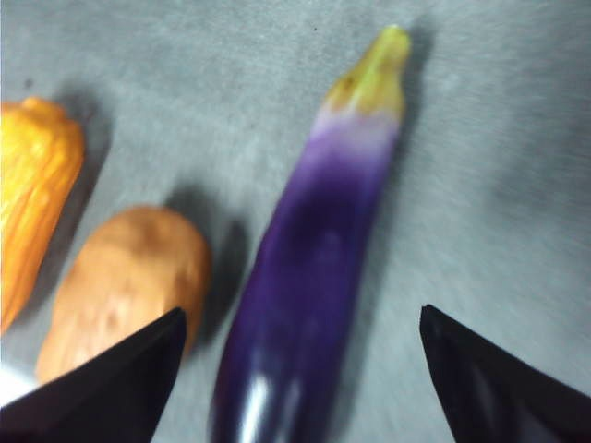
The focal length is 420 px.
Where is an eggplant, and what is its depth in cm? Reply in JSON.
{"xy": [280, 365], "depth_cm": 14.7}
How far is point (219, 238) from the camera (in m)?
0.204
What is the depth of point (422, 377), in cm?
18.3
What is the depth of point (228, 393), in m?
0.149
